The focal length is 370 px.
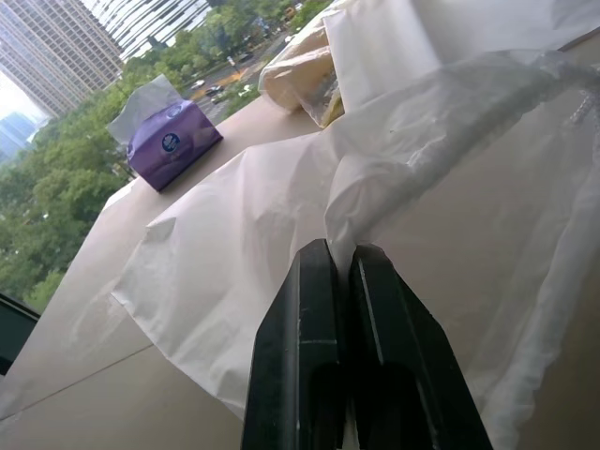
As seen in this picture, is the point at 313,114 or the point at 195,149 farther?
the point at 195,149

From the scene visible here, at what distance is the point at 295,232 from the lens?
123 millimetres

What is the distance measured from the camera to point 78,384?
0.32 meters

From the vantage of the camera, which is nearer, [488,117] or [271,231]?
[488,117]

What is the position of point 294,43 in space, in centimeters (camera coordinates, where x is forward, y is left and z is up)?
(43.7, 0.8, 21.9)

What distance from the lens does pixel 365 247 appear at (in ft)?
0.26

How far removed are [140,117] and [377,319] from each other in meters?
0.64

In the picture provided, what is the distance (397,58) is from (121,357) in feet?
1.08

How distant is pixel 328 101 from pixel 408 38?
85 millimetres

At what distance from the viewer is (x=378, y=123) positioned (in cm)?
12.9

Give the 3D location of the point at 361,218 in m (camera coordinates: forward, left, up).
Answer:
(0.082, -0.013, 0.002)

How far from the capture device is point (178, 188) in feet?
1.83

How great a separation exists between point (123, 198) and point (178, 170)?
187 millimetres

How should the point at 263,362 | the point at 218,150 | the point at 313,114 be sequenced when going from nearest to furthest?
the point at 263,362
the point at 313,114
the point at 218,150

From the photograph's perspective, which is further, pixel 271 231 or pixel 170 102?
pixel 170 102

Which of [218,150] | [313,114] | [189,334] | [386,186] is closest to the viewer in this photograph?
[386,186]

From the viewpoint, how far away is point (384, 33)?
1.021ft

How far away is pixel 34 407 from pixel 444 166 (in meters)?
0.41

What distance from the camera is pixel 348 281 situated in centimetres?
7.7

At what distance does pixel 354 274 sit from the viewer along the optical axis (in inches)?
2.91

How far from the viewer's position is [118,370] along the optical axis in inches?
11.49

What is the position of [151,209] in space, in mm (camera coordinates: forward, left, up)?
(561, 228, 27)

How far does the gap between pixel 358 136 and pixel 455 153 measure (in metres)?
0.05
